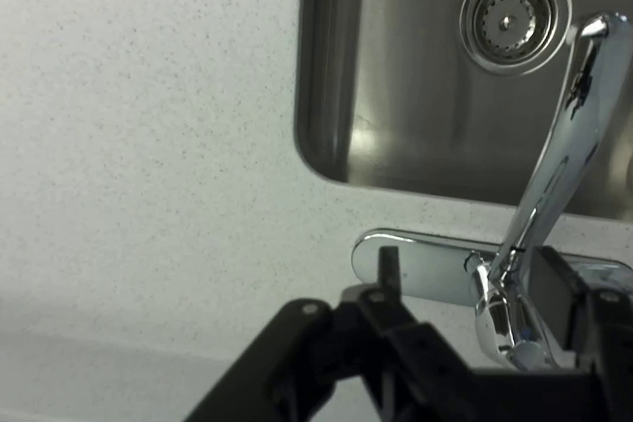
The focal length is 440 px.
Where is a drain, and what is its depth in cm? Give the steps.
Position in the image: (512, 28)
Opposite edges: (462, 37), (562, 37)
Span in pixels = 562 - 462 = 100 px
Physical span ≈ 10.8 cm
Distance from the camera = focal length * physical span / span in pixels = 440 * 10.8 / 100 = 47.5 cm
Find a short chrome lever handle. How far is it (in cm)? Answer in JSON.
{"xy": [512, 335], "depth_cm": 29.4}
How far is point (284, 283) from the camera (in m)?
0.418
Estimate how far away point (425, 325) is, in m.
0.103
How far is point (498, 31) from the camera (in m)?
0.477
